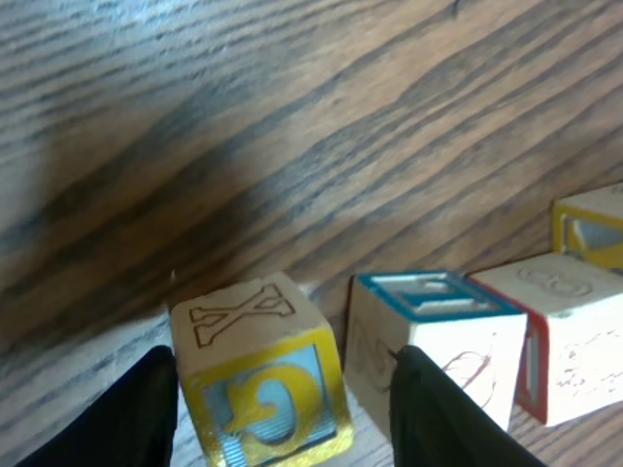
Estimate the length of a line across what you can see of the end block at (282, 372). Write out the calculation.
True size ~ 3.0 cm
Endpoints: (183, 394), (339, 360)
Apparent size = sqrt((339 - 183)**2 + (394 - 360)**2) = 160 px
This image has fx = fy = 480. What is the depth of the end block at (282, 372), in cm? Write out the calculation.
Depth = focal length * true size / apparent size = 480 * 3.0 / 160 = 9.0 cm
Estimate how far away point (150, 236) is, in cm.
10.7
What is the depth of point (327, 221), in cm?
11.8
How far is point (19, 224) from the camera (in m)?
0.099
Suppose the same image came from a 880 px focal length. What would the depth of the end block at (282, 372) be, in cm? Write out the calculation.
Depth = focal length * true size / apparent size = 880 * 3.0 / 160 = 16.5 cm
